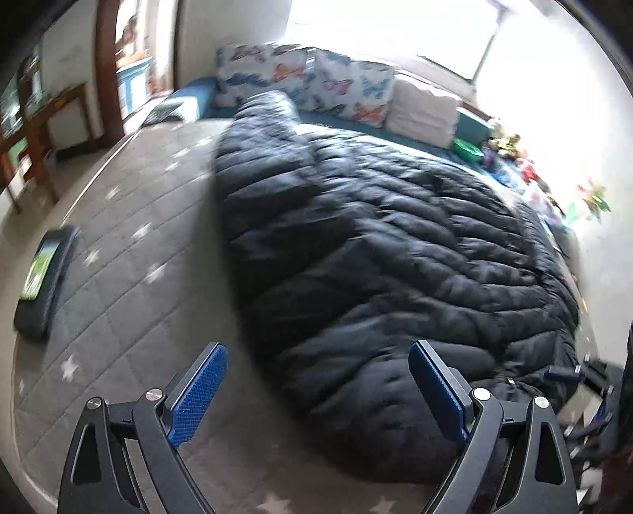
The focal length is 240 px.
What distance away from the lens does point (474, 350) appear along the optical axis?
20.8 cm

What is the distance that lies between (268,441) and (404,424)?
108 millimetres

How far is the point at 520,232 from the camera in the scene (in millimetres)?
400

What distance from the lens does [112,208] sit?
0.26 m

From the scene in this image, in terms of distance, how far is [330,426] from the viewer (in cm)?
15.3

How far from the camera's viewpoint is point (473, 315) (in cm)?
23.5

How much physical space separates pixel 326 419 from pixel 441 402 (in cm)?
11.0

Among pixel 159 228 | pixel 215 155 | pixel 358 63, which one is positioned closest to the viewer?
pixel 159 228

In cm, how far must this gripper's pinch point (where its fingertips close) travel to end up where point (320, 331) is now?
5.9

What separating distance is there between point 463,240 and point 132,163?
603 millimetres

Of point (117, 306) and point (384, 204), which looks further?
point (384, 204)

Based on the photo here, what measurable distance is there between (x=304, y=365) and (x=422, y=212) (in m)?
0.28

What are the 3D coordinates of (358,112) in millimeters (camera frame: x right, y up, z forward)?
(344, 1313, 1681)

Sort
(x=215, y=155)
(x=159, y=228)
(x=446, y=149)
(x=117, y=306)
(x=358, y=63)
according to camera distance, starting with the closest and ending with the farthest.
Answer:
(x=117, y=306)
(x=159, y=228)
(x=215, y=155)
(x=358, y=63)
(x=446, y=149)

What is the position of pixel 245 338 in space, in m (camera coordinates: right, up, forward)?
(-0.065, -0.061, 0.209)

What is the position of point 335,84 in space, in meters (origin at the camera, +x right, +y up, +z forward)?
(0.142, 1.445, 1.475)

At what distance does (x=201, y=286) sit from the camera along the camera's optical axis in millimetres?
228

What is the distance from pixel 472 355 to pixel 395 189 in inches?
10.27

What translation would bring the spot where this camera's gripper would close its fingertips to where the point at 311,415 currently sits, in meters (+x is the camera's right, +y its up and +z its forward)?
(-0.004, -0.074, 0.030)

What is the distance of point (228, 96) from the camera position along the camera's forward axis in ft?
4.59

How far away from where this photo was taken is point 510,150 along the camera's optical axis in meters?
1.91

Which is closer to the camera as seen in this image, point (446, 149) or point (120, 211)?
point (120, 211)

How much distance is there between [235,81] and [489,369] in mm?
2045

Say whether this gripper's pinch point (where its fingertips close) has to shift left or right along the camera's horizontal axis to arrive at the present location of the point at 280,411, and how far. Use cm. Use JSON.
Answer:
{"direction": "left", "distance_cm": 3.0}

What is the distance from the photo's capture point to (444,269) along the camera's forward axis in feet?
0.84

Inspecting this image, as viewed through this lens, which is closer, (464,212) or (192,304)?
(192,304)

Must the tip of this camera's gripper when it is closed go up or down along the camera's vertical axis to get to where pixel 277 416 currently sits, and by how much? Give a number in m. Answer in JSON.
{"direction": "down", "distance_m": 0.086}
